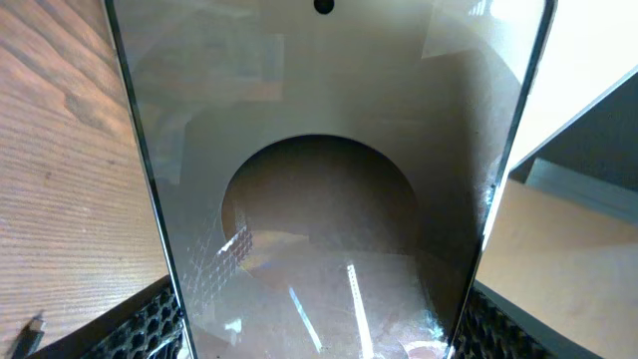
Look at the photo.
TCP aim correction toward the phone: Right by 0.2 centimetres / up by 5.6 centimetres
